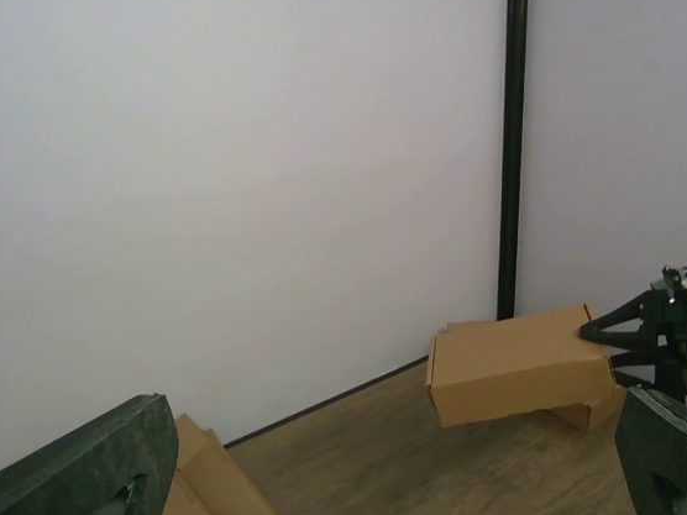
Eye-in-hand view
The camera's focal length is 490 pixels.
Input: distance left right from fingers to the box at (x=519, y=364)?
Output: 0.124 m to the right.
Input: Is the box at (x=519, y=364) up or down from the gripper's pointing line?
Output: Down.
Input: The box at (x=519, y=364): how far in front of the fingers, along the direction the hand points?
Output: Approx. 0.317 m.
